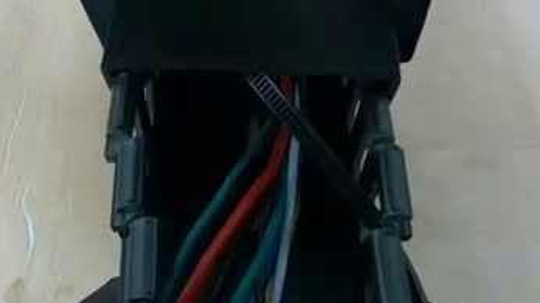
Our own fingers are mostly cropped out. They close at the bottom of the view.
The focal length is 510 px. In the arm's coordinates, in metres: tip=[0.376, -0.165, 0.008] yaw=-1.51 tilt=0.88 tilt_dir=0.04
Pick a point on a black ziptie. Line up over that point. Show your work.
Black ziptie: pixel (313, 143)
Going straight down, the gripper lands at: (250, 300)
Gap right in the image ~ 0.008 m
Gap up in the image ~ 0.015 m
Image right, in the arm's axes = (cos(yaw), sin(yaw)) = (cos(-1.51), sin(-1.51)) = (0.061, -0.998)
Image up, in the arm's axes = (-sin(yaw), cos(yaw)) = (0.998, 0.061)
Move = gap right * image right + gap up * image up = 0.008 * (0.061, -0.998) + 0.015 * (0.998, 0.061) = (0.015, -0.007) m
New position = tip + move = (0.376, -0.165) + (0.015, -0.007) = (0.391, -0.172) m
Distance to move = sqrt(0.015**2 + (-0.007)**2) = 0.017 m
Lined up before the move (within 0.02 m)? 0.017 < 0.02, so yes
